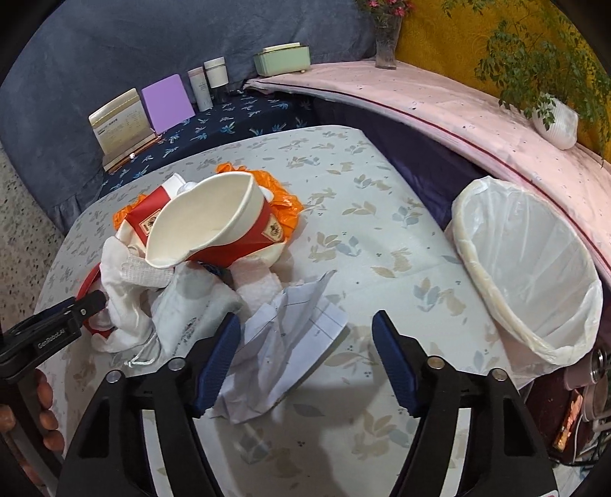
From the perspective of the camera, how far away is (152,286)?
169 millimetres

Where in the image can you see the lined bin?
(535,268)

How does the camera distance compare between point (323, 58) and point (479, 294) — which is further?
point (323, 58)

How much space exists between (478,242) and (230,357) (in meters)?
0.374

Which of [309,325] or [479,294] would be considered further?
[479,294]

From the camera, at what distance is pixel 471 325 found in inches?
5.54

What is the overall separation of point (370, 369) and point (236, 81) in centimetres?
104.4

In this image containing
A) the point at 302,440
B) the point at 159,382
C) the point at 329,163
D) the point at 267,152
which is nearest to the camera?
the point at 159,382

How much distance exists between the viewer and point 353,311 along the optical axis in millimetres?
168

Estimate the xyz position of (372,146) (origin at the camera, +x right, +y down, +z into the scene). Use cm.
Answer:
(9.9, -16.8, 32.4)

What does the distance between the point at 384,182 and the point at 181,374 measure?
0.872ft

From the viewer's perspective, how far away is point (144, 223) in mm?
179

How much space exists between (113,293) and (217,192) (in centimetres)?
12.1

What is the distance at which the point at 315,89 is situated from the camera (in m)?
0.496

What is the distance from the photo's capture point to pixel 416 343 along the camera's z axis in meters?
0.084

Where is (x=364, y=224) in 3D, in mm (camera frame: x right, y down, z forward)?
(54, -30, 219)

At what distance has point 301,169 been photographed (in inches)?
11.47

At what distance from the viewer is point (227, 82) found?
0.707 meters
